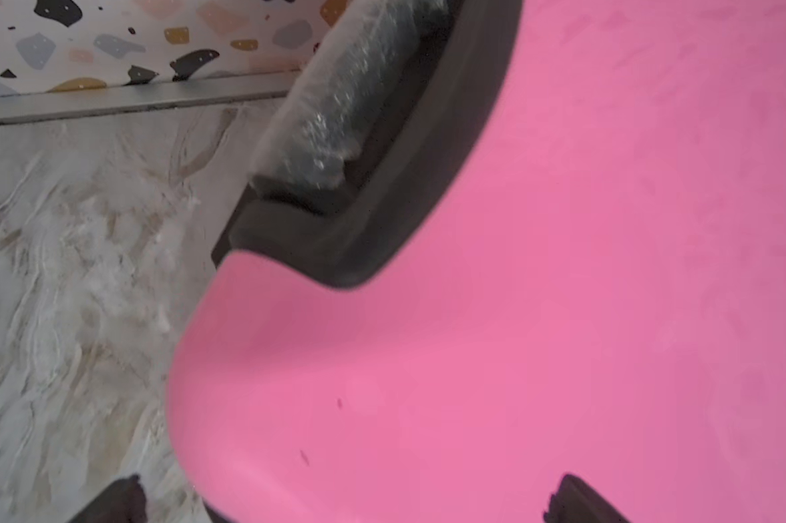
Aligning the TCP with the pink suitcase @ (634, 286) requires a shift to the right.
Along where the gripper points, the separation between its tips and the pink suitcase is 0.087 m.
